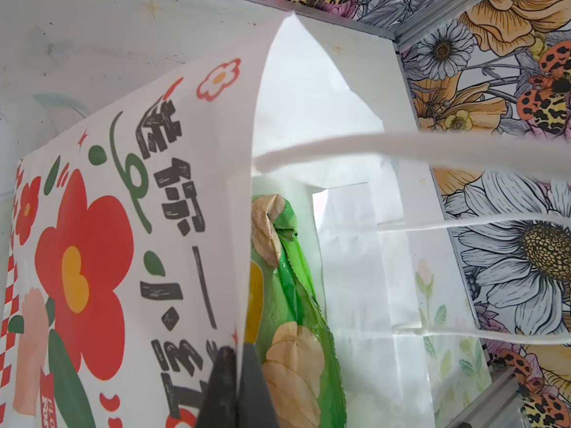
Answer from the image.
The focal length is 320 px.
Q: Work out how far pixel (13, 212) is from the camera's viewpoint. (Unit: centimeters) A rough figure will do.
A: approximately 25 centimeters
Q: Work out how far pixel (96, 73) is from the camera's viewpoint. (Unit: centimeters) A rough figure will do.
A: approximately 34 centimeters
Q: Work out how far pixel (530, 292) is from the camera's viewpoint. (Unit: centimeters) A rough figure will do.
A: approximately 74 centimeters
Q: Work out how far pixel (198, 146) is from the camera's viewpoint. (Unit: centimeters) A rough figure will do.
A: approximately 10 centimeters
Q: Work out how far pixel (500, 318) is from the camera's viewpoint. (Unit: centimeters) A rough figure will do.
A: approximately 79 centimeters
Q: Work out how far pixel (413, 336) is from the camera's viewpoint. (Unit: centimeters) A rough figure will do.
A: approximately 27 centimeters
